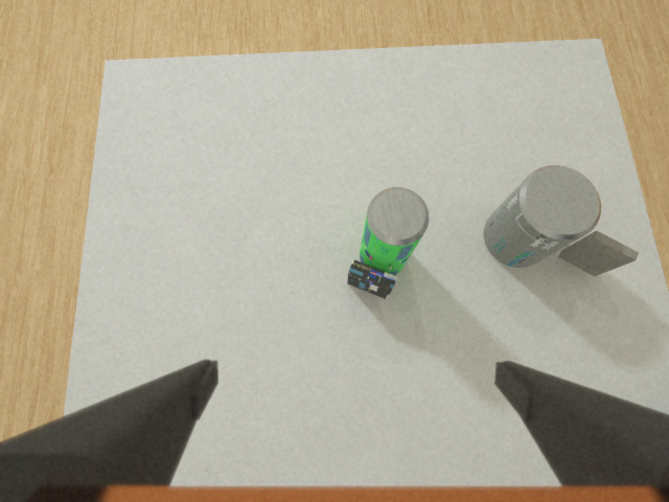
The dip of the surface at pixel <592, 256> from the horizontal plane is 90 degrees.
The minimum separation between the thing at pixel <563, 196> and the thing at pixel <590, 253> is 1.5 centimetres.
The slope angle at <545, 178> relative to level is 0 degrees.
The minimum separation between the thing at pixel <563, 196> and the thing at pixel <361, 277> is 12.0 centimetres.
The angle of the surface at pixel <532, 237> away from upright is 0 degrees.
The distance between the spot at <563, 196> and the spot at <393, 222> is 16.4 centimetres.
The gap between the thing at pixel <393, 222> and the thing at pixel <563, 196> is 9.0 centimetres.
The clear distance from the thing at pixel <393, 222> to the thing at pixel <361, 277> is 0.5 centimetres.
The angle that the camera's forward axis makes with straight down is 16 degrees.
